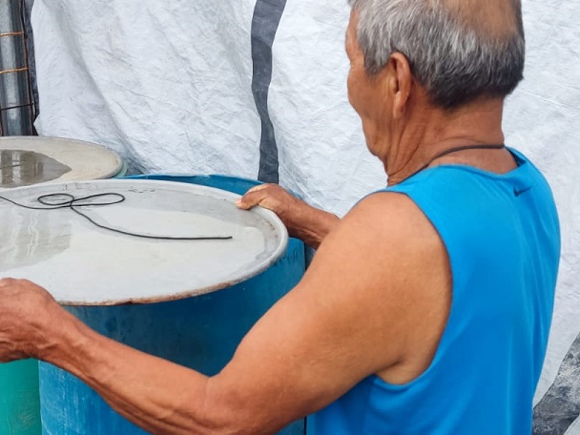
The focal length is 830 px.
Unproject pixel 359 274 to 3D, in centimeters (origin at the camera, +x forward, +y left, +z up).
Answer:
(110, -9, -7)

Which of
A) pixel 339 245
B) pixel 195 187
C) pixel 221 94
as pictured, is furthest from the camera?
pixel 221 94

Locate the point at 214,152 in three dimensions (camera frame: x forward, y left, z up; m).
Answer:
(2.61, 0.24, 0.21)

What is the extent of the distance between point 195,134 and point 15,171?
0.57 metres

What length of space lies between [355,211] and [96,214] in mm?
871

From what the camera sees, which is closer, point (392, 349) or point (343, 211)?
point (392, 349)

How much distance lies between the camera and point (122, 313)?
1826 millimetres

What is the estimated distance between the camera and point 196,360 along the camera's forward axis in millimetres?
1893

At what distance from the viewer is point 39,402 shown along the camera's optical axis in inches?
93.7

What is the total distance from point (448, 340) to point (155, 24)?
1.76m

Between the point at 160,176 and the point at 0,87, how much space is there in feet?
3.11

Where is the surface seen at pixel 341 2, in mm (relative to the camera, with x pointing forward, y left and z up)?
(2196, -134, 560)

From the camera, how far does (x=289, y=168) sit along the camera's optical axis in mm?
2357

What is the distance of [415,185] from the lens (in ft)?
3.76

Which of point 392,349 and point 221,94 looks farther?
point 221,94

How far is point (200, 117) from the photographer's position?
2609 mm

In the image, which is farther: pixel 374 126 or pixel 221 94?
pixel 221 94

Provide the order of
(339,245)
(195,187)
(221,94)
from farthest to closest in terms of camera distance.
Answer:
1. (221,94)
2. (195,187)
3. (339,245)

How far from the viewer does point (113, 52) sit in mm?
2733

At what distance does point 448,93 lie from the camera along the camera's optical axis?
118 centimetres

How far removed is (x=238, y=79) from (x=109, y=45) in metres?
0.53

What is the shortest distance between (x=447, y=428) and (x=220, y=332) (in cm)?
81

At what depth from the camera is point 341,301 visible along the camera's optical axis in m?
1.10
